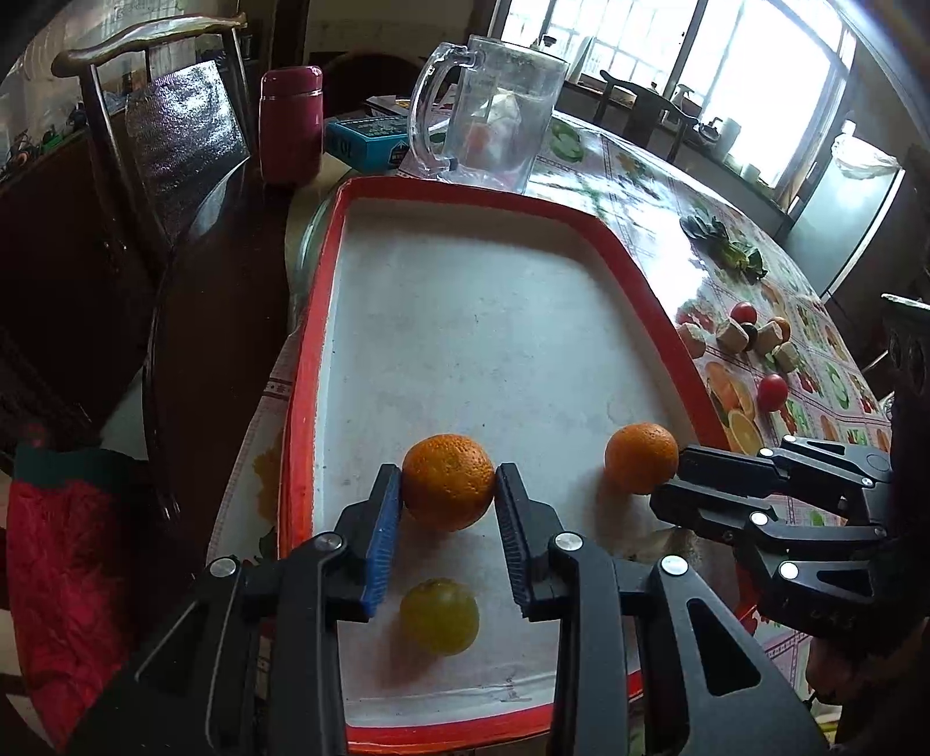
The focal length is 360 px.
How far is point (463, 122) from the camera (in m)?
0.223
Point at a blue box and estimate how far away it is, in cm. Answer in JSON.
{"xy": [372, 140], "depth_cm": 26.5}
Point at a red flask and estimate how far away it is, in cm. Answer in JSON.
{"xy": [290, 122], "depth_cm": 26.1}
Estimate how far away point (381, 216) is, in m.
0.231
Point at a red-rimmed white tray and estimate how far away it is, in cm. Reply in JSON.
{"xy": [639, 274], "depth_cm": 22.1}
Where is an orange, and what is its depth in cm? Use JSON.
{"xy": [447, 481], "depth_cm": 11.1}
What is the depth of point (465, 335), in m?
0.189
